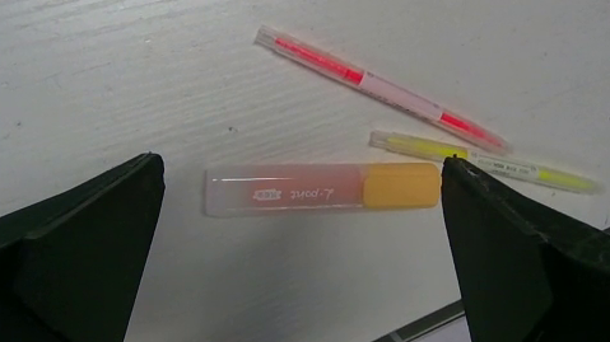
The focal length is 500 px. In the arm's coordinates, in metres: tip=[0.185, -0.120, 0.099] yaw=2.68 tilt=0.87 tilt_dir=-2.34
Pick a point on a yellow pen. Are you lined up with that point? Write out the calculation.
Yellow pen: at (399, 144)
Spot straight below the gripper: (243, 135)
Offset right in the image ≈ 0.079 m
Offset up in the image ≈ -0.008 m
Image right, in the arm's axes = (cos(yaw), sin(yaw)) = (cos(2.68), sin(2.68)) = (-0.895, 0.445)
Image up, in the arm's axes = (-sin(yaw), cos(yaw)) = (-0.445, -0.895)
Move = offset right × image right + offset up × image up = 0.079 × (-0.895, 0.445) + (-0.008) × (-0.445, -0.895) = (-0.067, 0.042) m
New position = tip + move = (0.185, -0.120) + (-0.067, 0.042) = (0.118, -0.078) m
Length of the move = √((-0.067)² + 0.042²) = 0.079 m
Lined up (within 0.02 m)? 0.079 ≥ 0.02, so no
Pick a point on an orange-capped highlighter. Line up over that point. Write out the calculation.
Orange-capped highlighter: at (238, 190)
Spot straight below the gripper: (243, 135)
Offset right in the image ≈ -0.003 m
Offset up in the image ≈ -0.026 m
Image right, in the arm's axes = (cos(yaw), sin(yaw)) = (cos(2.68), sin(2.68)) = (-0.895, 0.445)
Image up, in the arm's axes = (-sin(yaw), cos(yaw)) = (-0.445, -0.895)
Move = offset right × image right + offset up × image up = -0.003 × (-0.895, 0.445) + (-0.026) × (-0.445, -0.895) = (0.014, 0.022) m
New position = tip + move = (0.185, -0.120) + (0.014, 0.022) = (0.199, -0.098) m
Length of the move = √(0.014² + 0.022²) = 0.026 m
Lined up before the move (within 0.02 m)? 0.026 ≥ 0.02, so no
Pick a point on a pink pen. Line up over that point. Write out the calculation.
Pink pen: at (285, 46)
Spot straight below the gripper: (243, 135)
Offset right in the image ≈ 0.019 m
Offset up in the image ≈ 0.042 m
Image right, in the arm's axes = (cos(yaw), sin(yaw)) = (cos(2.68), sin(2.68)) = (-0.895, 0.445)
Image up, in the arm's axes = (-sin(yaw), cos(yaw)) = (-0.445, -0.895)
Move = offset right × image right + offset up × image up = 0.019 × (-0.895, 0.445) + 0.042 × (-0.445, -0.895) = (-0.036, -0.029) m
New position = tip + move = (0.185, -0.120) + (-0.036, -0.029) = (0.149, -0.149) m
Length of the move = √((-0.036)² + (-0.029)²) = 0.046 m
Lined up before the move (within 0.02 m)? 0.046 ≥ 0.02, so no
